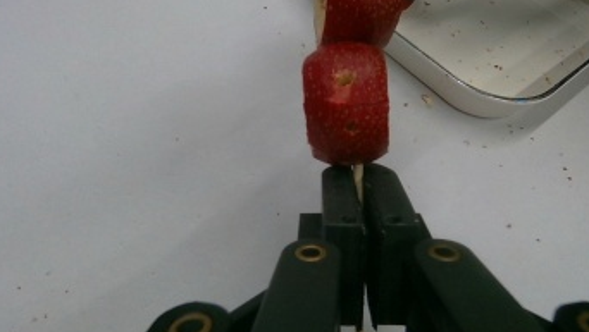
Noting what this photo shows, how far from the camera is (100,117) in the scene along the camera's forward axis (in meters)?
0.15

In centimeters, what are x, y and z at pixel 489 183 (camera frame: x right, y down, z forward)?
(7.8, 0.7, 14.4)

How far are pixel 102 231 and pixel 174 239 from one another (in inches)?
0.95

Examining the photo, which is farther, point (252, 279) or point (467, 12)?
point (467, 12)

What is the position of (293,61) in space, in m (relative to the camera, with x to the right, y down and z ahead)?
(0.000, -0.050, 0.178)

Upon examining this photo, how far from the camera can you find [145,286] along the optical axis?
11.8 centimetres

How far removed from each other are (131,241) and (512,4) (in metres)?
0.23

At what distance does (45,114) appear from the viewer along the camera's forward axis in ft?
0.51

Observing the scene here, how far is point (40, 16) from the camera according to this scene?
18.8 centimetres

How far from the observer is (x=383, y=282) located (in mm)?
72

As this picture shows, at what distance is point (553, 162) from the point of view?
0.15 metres

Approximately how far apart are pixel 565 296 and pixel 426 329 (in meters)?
0.09

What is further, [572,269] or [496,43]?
[496,43]

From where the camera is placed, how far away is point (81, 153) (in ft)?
0.47

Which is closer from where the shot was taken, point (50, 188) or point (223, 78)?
point (50, 188)

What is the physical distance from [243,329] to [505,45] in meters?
0.20

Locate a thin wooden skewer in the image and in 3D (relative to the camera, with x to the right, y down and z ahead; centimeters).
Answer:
(359, 179), at (1.5, 0.3, 8.7)

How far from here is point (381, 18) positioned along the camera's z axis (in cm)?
7.9
